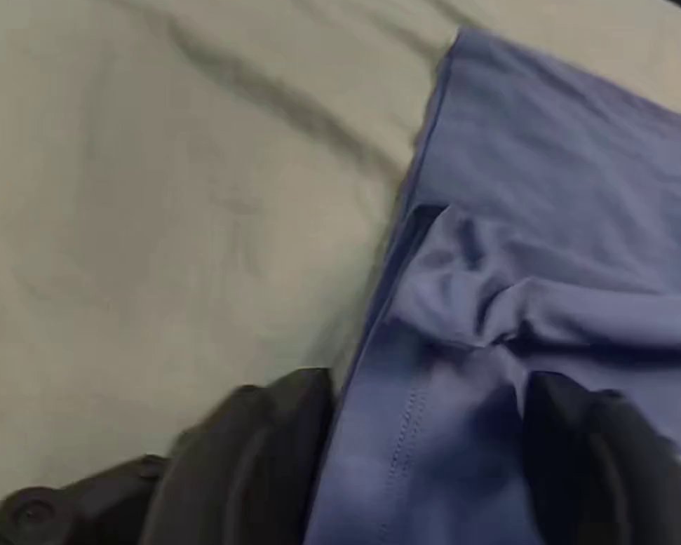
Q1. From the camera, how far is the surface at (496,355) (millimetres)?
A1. Somewhere near 119 millimetres.

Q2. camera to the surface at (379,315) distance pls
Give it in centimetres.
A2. About 12.7 centimetres from the camera.

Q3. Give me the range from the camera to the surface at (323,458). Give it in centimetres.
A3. It's 10.3 centimetres away.

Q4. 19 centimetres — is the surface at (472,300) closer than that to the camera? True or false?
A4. true

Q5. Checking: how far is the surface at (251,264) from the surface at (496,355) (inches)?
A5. My estimate is 3.5 inches.

